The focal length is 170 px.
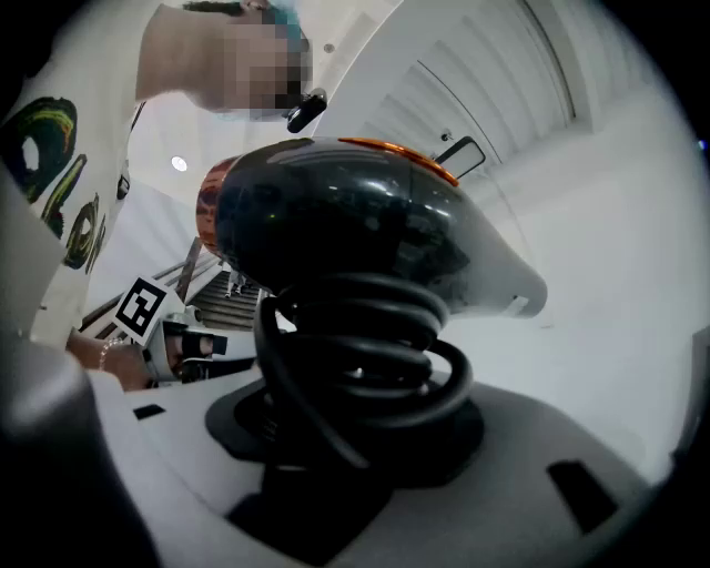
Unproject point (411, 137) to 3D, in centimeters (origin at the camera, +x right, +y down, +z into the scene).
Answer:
(43.3, -107.8, 98.0)

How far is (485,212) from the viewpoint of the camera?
1.149 meters

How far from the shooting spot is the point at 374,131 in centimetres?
96.9

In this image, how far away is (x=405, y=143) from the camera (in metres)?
1.038

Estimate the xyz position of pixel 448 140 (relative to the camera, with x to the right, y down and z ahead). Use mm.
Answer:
(717, -1059, 929)

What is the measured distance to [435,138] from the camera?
95.3 cm

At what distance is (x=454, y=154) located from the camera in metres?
0.758

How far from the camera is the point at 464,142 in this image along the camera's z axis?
0.689 m

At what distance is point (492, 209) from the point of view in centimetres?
109.7

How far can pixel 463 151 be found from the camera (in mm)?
725

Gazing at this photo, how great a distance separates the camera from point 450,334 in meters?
1.145
